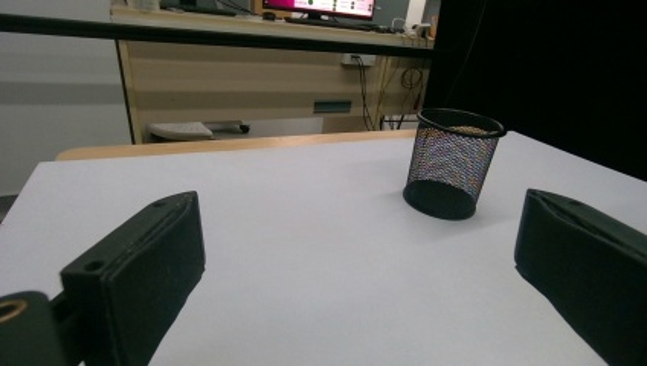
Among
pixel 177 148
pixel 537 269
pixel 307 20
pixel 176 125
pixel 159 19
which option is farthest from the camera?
pixel 176 125

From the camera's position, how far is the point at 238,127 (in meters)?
2.23

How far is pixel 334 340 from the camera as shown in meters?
0.21

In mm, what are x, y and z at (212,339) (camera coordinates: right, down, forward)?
(-67, 94, 198)

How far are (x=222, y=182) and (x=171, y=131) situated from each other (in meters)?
1.66

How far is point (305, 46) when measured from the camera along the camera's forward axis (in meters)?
1.17

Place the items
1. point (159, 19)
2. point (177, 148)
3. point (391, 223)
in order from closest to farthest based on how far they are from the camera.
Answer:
1. point (391, 223)
2. point (177, 148)
3. point (159, 19)

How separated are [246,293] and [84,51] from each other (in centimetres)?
126.8

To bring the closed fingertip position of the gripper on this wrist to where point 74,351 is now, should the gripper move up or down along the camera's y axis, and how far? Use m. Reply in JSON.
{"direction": "down", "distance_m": 0.020}

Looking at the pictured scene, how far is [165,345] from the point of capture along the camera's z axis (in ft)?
0.63

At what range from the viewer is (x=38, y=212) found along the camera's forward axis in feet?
0.94

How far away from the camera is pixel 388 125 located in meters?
1.85

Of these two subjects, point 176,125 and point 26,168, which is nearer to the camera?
point 26,168

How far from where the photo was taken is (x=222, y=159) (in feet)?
1.40

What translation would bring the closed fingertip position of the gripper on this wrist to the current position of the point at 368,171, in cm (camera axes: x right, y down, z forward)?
(4.9, -2.3, 32.7)

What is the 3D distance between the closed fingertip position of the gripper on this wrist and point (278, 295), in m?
0.15

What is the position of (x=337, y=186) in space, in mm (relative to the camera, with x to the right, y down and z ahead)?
(16, 4, 393)

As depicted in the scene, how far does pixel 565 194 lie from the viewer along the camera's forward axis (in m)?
0.44

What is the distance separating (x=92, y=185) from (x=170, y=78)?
110.1cm

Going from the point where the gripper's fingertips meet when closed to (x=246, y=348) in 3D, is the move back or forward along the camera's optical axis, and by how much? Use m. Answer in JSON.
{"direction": "forward", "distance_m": 0.081}

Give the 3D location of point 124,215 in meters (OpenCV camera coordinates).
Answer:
(-0.180, 0.029, 0.297)

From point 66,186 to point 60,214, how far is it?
5.3 centimetres

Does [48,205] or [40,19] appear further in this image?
[40,19]

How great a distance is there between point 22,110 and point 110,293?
4.748 feet

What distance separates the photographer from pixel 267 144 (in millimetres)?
544

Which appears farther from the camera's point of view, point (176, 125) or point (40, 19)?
point (176, 125)

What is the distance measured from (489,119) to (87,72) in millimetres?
1303
